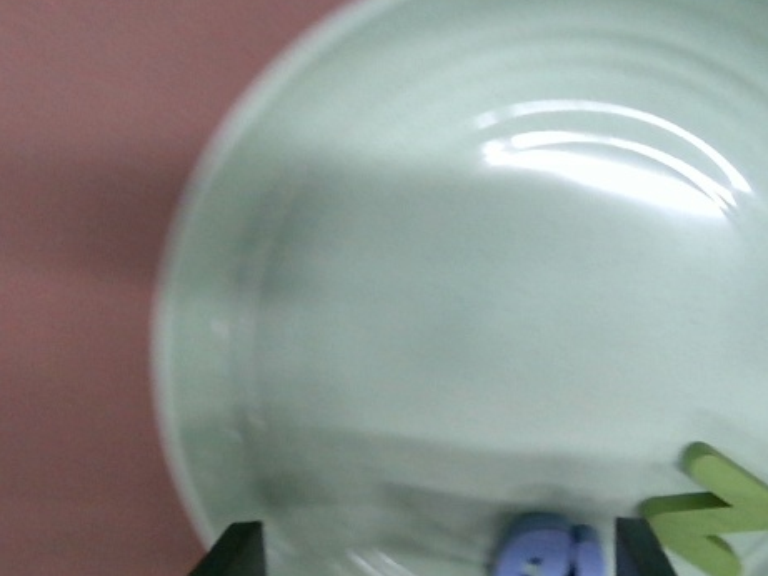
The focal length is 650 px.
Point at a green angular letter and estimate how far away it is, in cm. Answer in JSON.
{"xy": [713, 511], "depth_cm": 16.9}
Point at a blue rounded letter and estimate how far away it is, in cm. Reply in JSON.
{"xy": [555, 568], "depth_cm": 17.2}
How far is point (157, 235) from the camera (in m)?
0.166
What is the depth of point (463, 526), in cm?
17.7
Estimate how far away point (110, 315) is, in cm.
17.0
